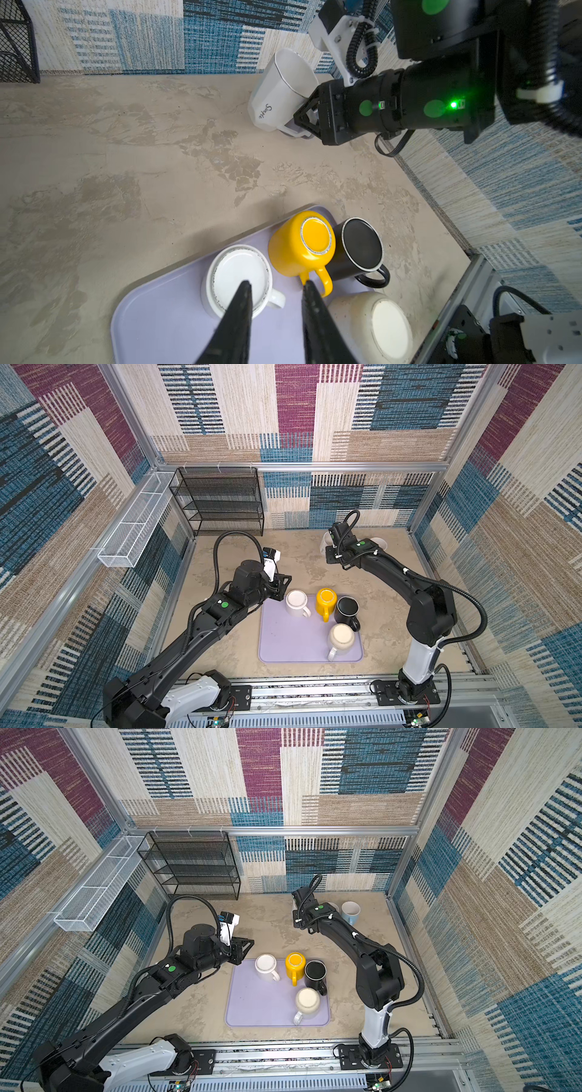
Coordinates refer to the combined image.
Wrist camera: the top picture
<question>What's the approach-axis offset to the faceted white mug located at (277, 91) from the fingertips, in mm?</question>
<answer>250 mm</answer>
